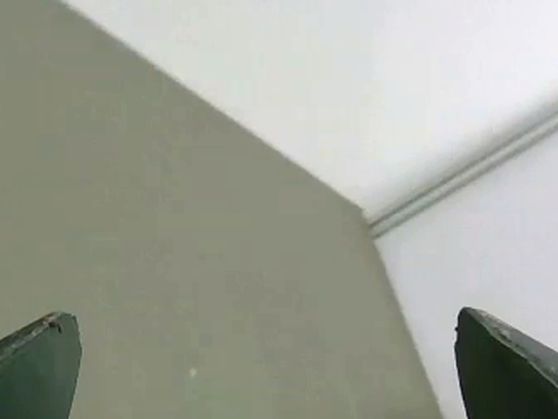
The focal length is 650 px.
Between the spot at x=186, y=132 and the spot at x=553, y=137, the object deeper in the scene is the spot at x=553, y=137.
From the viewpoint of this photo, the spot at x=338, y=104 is 36 inches away.
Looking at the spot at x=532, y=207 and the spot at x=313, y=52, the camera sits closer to the spot at x=313, y=52.
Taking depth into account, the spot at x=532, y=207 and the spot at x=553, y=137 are 5 inches apart.
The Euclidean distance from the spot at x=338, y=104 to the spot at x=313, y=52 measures 4 inches.
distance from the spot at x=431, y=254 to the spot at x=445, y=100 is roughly 10 inches
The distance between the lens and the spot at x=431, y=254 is 42 inches.
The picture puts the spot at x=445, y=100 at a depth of 38 inches.
